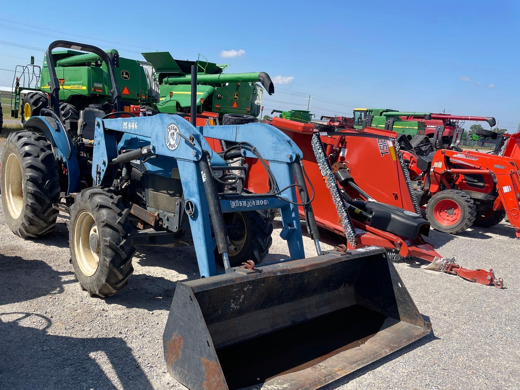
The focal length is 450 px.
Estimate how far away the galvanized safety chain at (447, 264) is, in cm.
597.7
